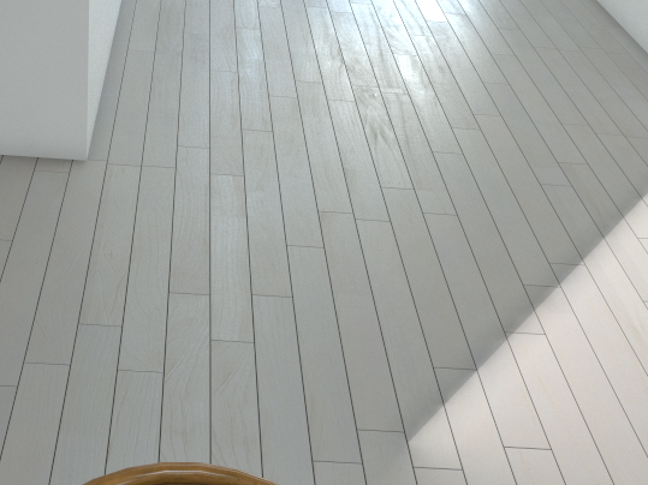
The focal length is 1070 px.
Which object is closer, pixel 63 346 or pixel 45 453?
pixel 45 453

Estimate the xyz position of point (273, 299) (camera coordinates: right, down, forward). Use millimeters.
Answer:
(-160, 180, 3352)

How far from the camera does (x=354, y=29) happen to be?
5.65m

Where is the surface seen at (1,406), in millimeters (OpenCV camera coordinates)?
(-848, 433, 2739)

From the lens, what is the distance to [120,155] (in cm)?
407

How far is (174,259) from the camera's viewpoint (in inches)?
137

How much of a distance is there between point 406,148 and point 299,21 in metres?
1.52

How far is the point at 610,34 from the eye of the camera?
239 inches

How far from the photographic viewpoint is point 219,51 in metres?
5.15

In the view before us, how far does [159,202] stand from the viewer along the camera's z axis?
3.80 meters

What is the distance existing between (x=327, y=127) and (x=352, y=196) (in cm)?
60

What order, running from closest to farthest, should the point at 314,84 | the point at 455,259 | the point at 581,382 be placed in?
the point at 581,382 → the point at 455,259 → the point at 314,84

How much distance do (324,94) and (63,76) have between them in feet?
4.58

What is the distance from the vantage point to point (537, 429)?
2.98 metres

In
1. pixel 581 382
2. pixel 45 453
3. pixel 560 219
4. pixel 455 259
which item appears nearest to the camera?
pixel 45 453

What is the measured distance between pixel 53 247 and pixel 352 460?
4.26 feet

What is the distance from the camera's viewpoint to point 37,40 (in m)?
3.74

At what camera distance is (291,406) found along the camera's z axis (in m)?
2.91

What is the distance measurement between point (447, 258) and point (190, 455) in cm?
137

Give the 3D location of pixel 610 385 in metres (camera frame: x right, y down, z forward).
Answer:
(0.83, 0.42, 3.20)

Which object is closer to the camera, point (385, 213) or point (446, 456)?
point (446, 456)

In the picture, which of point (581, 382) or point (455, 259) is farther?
point (455, 259)

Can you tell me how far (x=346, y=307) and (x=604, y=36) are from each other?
331 centimetres
